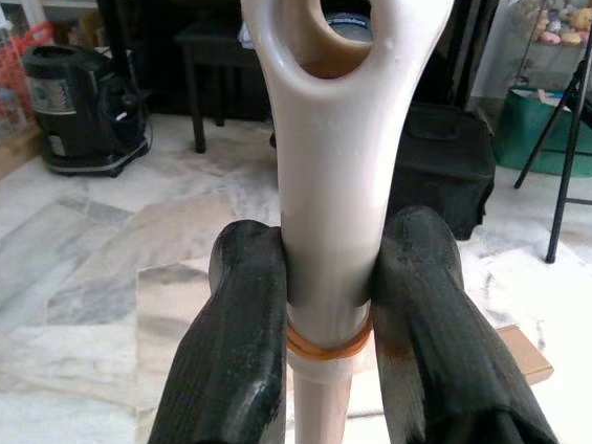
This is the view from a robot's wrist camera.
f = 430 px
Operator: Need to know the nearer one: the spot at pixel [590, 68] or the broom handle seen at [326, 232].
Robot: broom handle seen at [326, 232]
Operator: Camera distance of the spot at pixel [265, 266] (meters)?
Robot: 0.074
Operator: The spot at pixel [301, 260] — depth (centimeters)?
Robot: 8.6
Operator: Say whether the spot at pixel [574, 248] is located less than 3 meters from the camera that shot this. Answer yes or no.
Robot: Yes.
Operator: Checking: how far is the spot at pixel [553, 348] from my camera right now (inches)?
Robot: 38.3
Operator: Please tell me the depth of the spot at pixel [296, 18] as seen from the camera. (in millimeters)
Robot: 67
